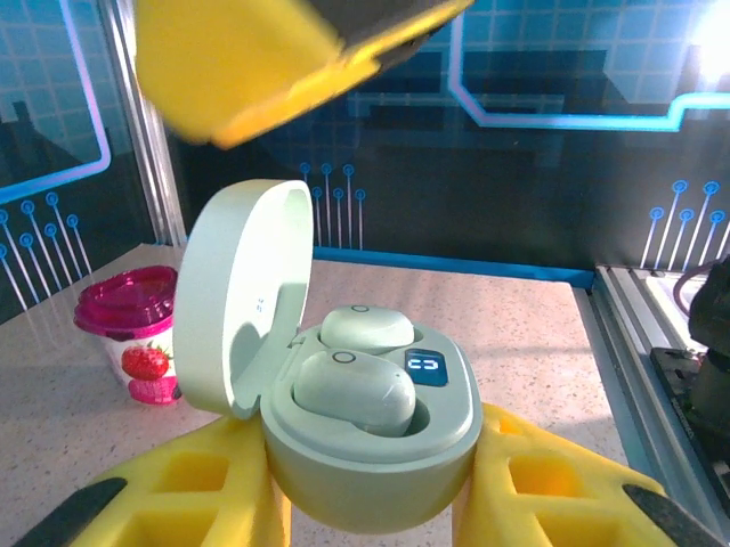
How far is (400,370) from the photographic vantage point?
7.4cm

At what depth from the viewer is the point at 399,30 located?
69mm

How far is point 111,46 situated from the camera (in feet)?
2.19

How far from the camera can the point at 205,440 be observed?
7.2cm

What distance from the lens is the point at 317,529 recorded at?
30.8cm

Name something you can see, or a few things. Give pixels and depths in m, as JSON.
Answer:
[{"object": "pink cup", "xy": [128, 333], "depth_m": 0.363}, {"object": "pale green charging case", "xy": [383, 450], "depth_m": 0.063}]

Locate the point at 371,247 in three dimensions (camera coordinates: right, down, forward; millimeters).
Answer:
(11, -42, 750)

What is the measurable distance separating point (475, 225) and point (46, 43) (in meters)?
0.64

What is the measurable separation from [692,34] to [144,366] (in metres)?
0.70

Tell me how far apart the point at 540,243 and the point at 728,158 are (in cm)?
24.9

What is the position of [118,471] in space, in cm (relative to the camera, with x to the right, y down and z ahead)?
(-3.6, 2.9, 6.4)

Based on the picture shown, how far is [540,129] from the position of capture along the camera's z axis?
0.60 m

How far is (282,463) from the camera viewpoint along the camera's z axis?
0.07 meters

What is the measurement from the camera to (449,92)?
0.61 m

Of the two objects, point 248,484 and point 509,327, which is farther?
point 509,327

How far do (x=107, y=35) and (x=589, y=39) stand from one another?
2.232 ft

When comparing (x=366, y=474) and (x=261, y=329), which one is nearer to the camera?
(x=366, y=474)

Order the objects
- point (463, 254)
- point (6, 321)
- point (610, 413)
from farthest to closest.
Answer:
1. point (463, 254)
2. point (6, 321)
3. point (610, 413)
